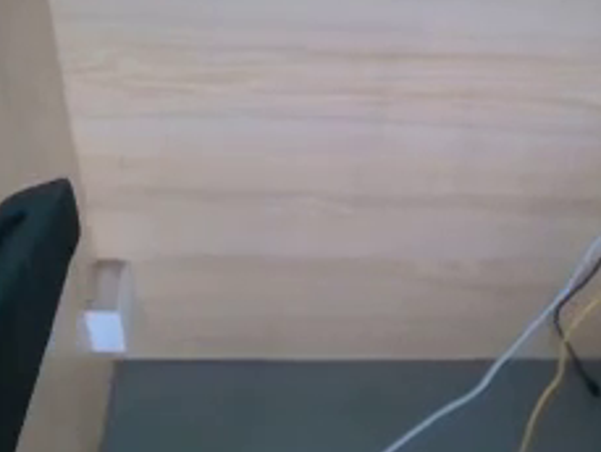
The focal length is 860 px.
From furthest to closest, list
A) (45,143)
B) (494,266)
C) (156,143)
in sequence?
(494,266) → (156,143) → (45,143)

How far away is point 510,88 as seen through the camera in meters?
0.953

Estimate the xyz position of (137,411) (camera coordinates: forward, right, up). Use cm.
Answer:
(121.7, -22.1, -25.6)

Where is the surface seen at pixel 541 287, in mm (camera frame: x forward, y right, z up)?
(1191, 329, -87)

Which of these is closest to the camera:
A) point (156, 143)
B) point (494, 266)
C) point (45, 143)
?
point (45, 143)

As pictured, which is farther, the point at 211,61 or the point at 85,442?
the point at 85,442

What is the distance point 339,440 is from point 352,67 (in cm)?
53.2

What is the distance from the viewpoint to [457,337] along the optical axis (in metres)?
1.262

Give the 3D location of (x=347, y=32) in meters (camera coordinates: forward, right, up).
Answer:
(0.900, 0.048, 0.193)

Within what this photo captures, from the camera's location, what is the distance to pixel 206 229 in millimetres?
1090

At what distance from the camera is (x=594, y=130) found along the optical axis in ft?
3.281

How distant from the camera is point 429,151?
1.015m

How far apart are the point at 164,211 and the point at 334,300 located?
272 millimetres

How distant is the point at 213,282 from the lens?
116.0 cm

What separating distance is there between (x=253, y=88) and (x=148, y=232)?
253 mm

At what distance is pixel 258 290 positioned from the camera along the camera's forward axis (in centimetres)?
117.3

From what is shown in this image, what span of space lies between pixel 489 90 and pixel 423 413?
0.496 meters

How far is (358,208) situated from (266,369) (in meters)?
0.320

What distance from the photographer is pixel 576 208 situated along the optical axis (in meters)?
1.088

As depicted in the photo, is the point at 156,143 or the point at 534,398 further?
the point at 534,398

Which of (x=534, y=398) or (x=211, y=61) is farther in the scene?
(x=534, y=398)

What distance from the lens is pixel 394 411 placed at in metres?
1.230

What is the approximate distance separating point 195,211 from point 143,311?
20.1 cm
